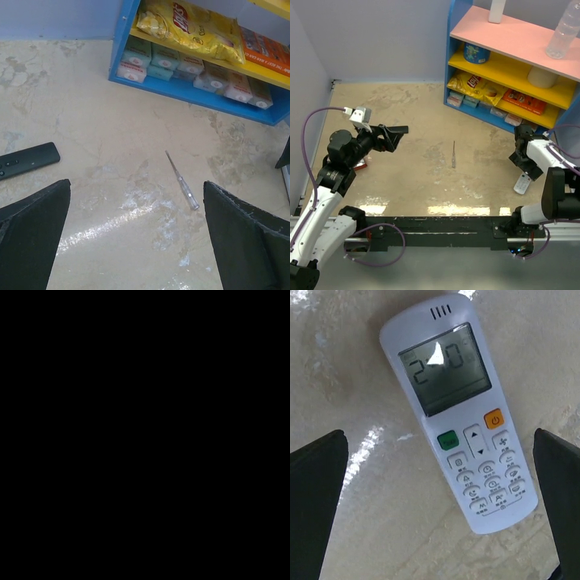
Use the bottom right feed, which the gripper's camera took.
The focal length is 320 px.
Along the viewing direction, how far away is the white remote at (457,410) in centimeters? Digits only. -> 16.1
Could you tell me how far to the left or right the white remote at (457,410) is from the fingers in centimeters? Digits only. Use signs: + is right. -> +0.9
